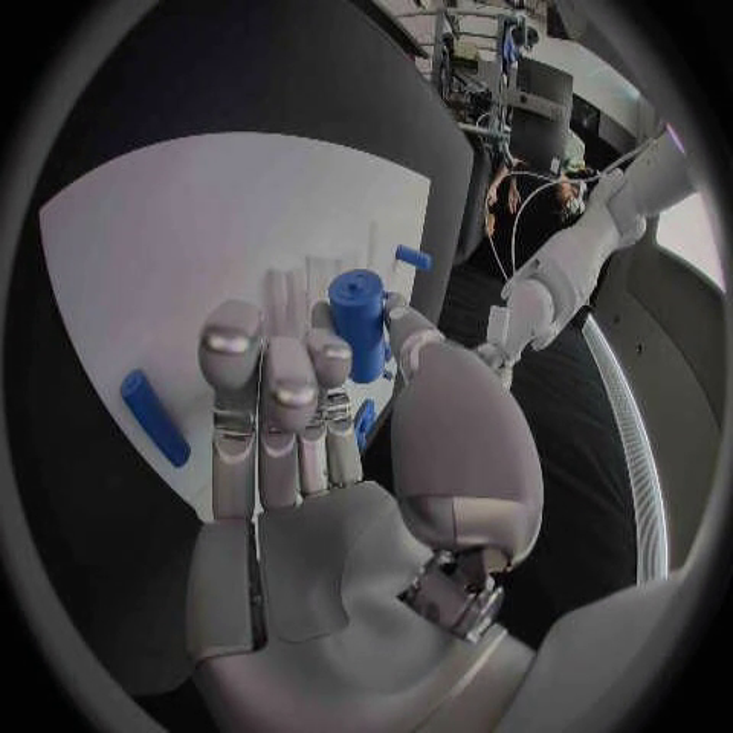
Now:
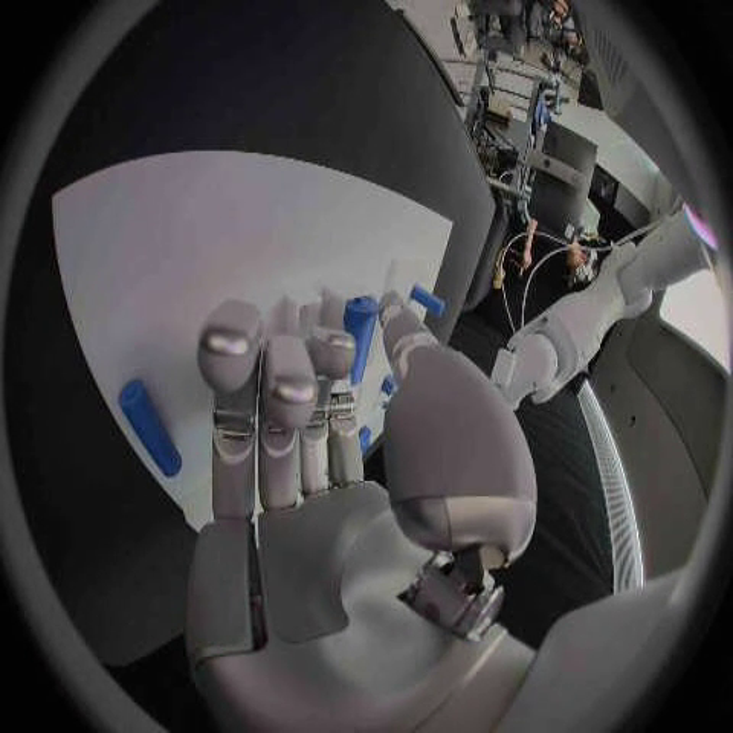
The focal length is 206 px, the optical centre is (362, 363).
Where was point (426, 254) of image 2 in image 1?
[407, 214]
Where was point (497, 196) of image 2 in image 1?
[475, 141]
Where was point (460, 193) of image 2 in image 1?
[434, 146]
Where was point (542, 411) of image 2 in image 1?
[547, 352]
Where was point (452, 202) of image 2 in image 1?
[427, 157]
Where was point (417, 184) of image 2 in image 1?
[386, 146]
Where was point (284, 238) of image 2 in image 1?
[257, 236]
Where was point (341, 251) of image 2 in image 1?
[316, 232]
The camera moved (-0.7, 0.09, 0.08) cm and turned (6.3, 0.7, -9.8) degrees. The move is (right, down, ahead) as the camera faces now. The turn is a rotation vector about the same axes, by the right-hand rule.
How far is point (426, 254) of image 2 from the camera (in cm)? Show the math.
In image 1: (407, 214)
Lens distortion: too large to triangulate
Estimated depth ≈ 25.6 cm
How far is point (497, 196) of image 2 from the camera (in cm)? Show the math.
In image 1: (475, 141)
Lens distortion: too large to triangulate
Estimated depth ≈ 96.7 cm
